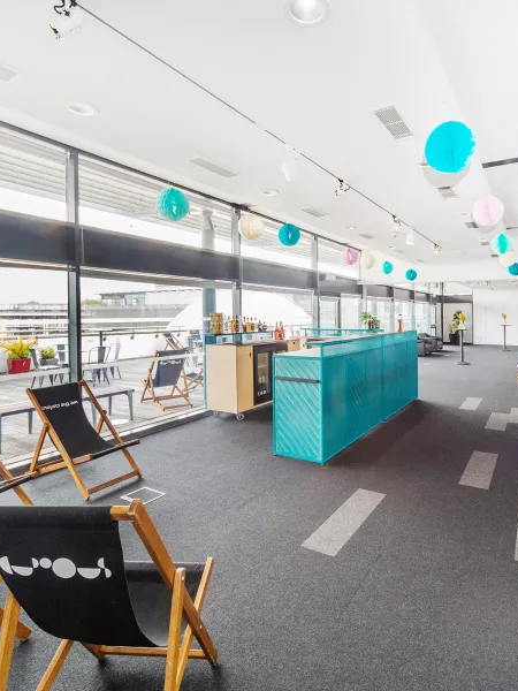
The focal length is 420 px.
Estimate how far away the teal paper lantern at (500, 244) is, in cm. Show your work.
Edge pixels: (500, 231), (500, 255)
Actual size ≈ 40.0 cm
Apparent size = 255 − 231 = 24 px
Distance = focal length × actual size ÷ apparent size = 420 × 40.0 ÷ 24 = 700.0 cm
